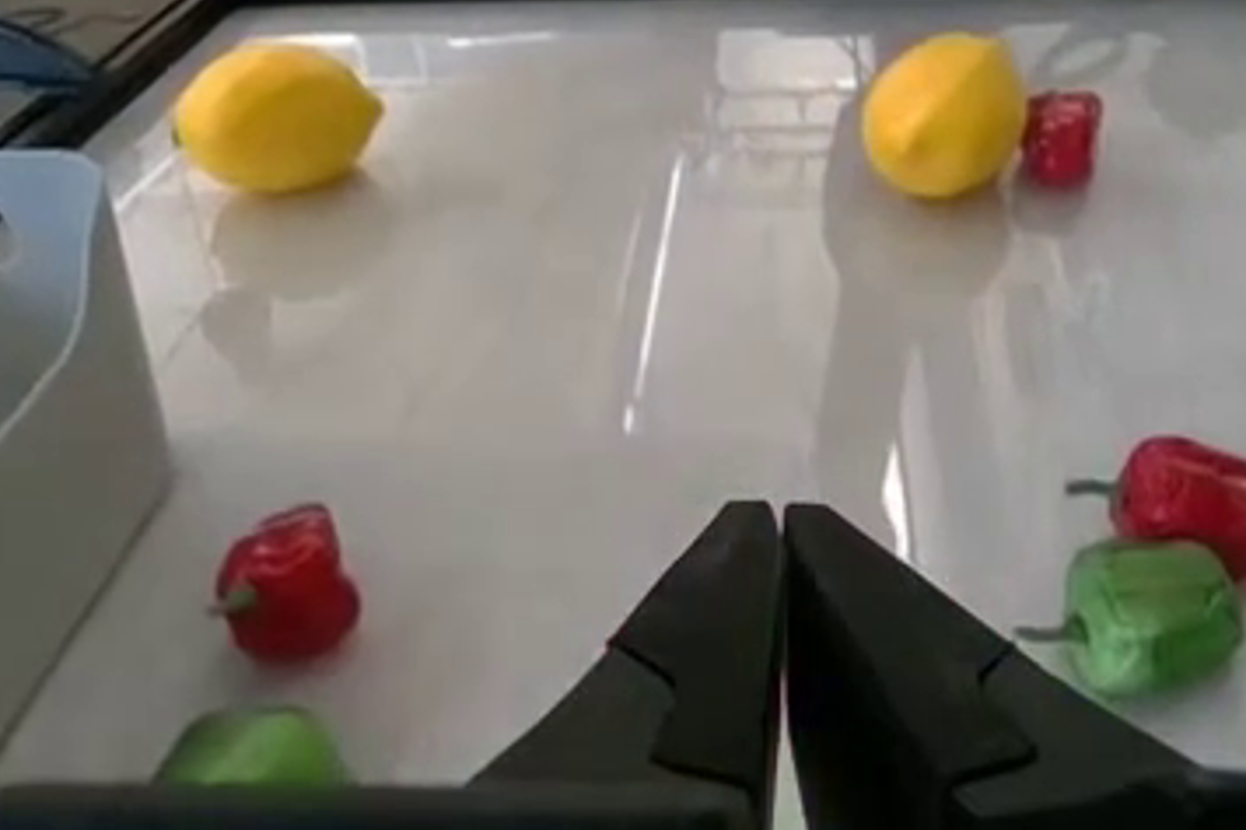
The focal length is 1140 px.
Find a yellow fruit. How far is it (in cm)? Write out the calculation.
Position in the image: (274, 113)
Edge pixels: (196, 79), (356, 159)
Span in pixels = sqrt((356 - 196)^2 + (159 - 79)^2) = 179 px
Physical span ≈ 5.9 cm
Distance from the camera = focal length * physical span / span in pixels = 1140 * 5.9 / 179 = 37.6 cm
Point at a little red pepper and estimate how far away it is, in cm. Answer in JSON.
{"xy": [1191, 492], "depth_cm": 23.6}
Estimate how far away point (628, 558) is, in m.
0.261
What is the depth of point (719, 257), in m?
0.364
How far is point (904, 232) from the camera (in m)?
0.370
